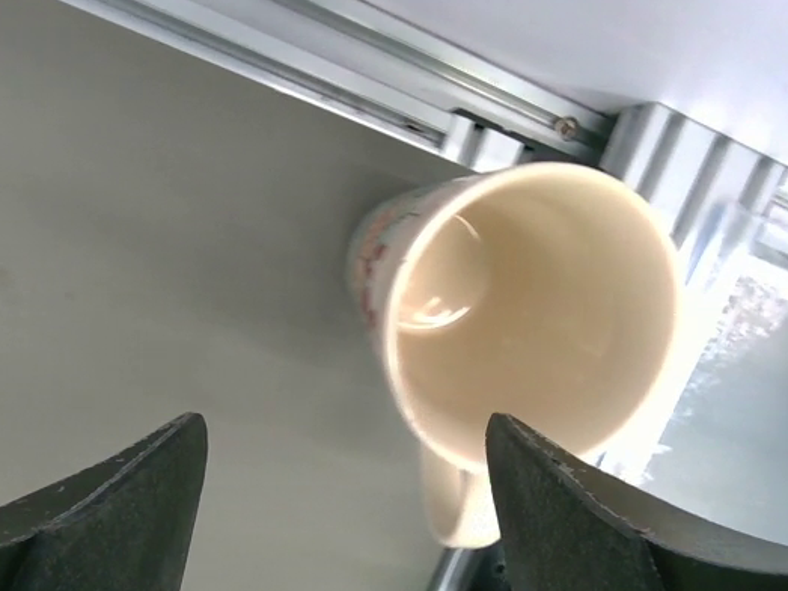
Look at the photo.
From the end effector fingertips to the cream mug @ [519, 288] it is 0.148 meters.
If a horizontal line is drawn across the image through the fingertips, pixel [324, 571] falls below it.
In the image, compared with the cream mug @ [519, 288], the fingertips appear lower.
